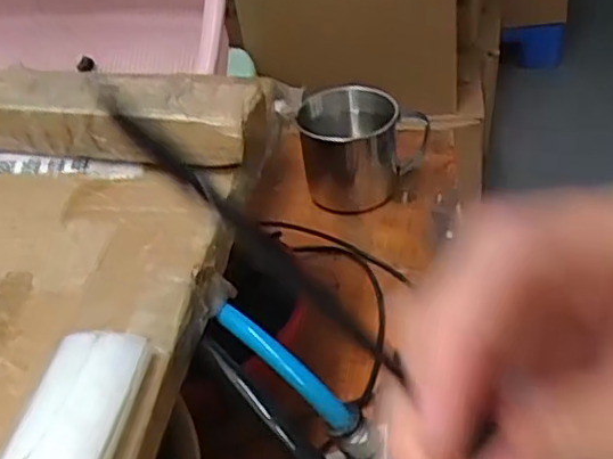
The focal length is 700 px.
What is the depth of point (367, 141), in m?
0.486
